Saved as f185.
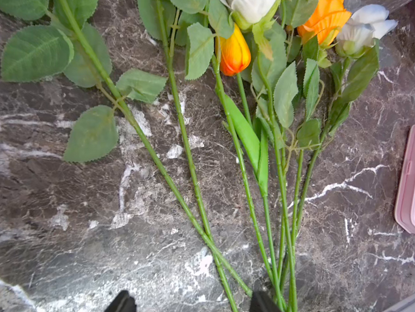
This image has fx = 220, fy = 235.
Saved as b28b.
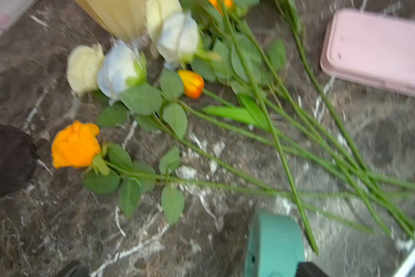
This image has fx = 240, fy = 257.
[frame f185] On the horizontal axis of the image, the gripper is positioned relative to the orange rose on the left.
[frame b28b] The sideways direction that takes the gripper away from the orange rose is right.
